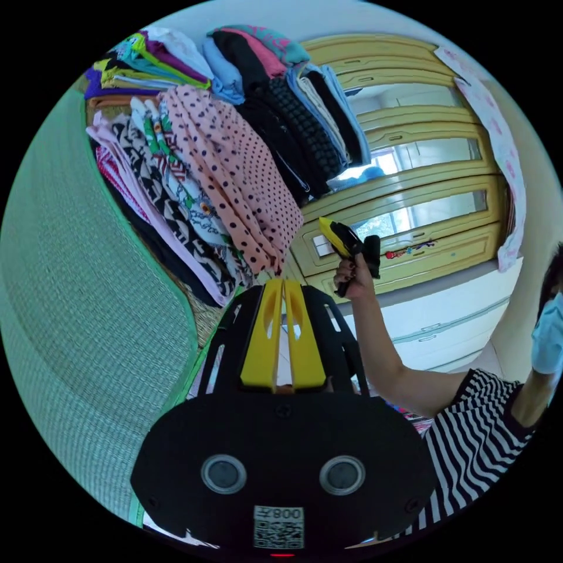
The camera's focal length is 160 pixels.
(1) depth of the spot at pixel <210, 241>
Measure in cm.
Solution: The spot at pixel <210, 241> sits about 22.1 centimetres away.
(2) Need depth of the spot at pixel <196, 156> from the camera. Measure in cm.
Solution: I'd say 16.3 centimetres.
(3) I need to know which of the spot at pixel <200, 284> and the spot at pixel <248, 213> is farther from the camera.
Solution: The spot at pixel <200, 284> is further.
(4) Calculate the distance from the spot at pixel <196, 156> to the spot at pixel <351, 183>. Measure in cm.
Solution: Around 110.8 centimetres.
(5) Length of the straight line joining the spot at pixel <387, 257> and the spot at pixel <248, 213>? Measure in cm.
Solution: approx 132.8 centimetres
(6) Give me the range from the camera to the spot at pixel <387, 257>. Measure in cm.
Solution: It's about 118.8 centimetres away.
(7) What depth would a depth sensor at the camera report for the spot at pixel <424, 294>? Measure in cm.
Solution: Looks like 116.0 centimetres.
(8) Please report the distance between the lens and the spot at pixel <351, 183>. Measure in cm.
Solution: Looks like 94.1 centimetres.
